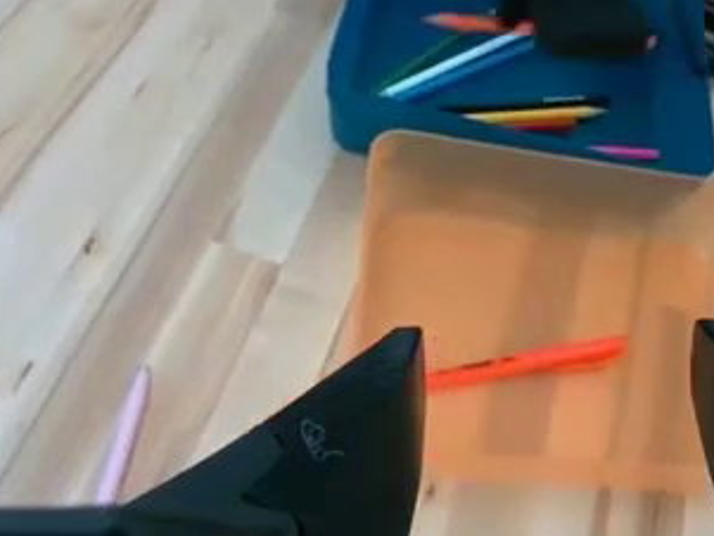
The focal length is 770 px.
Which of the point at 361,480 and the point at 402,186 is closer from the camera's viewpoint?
the point at 361,480

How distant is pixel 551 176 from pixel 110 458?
0.957 feet

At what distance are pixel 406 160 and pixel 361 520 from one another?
1.321 ft

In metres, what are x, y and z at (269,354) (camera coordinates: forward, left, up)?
(0.441, 0.046, -0.047)

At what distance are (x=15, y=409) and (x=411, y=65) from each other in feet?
1.08

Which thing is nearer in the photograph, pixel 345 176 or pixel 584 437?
pixel 584 437

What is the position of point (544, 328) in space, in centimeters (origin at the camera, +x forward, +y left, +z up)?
(46.6, -11.6, -3.8)

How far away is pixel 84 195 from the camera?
1.557ft

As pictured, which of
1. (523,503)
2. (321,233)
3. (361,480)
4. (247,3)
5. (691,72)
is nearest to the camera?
(361,480)

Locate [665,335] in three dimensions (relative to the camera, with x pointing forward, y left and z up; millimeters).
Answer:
(474, -199, -44)

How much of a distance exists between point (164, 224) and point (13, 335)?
97 mm

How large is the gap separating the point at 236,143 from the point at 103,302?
0.424 ft

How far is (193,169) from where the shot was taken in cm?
49.2

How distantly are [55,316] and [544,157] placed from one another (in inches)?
11.34

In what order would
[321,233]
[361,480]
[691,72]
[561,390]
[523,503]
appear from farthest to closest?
[691,72], [321,233], [561,390], [523,503], [361,480]

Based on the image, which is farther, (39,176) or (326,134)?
(326,134)

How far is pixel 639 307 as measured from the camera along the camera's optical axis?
0.48 meters

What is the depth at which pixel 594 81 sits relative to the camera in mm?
568

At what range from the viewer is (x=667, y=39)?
0.56 metres

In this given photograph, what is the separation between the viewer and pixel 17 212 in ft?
1.52

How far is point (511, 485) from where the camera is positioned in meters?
0.42

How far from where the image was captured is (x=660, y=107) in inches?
21.69

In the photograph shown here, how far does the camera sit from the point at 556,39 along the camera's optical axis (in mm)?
371
